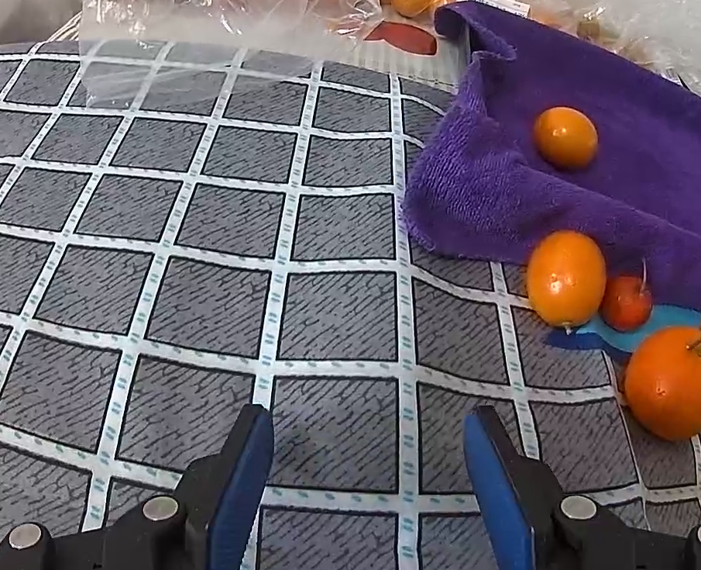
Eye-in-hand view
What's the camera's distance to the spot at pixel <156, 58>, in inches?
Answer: It's 8.6 inches away.
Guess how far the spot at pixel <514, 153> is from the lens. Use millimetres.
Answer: Maybe 165 millimetres.
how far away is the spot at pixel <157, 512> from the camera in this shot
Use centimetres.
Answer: It's roughly 7.2 centimetres from the lens.
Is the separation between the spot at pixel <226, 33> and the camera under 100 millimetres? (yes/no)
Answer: no
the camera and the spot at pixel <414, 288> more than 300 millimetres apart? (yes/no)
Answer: no
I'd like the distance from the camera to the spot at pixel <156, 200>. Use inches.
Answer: Roughly 6.8 inches from the viewpoint.
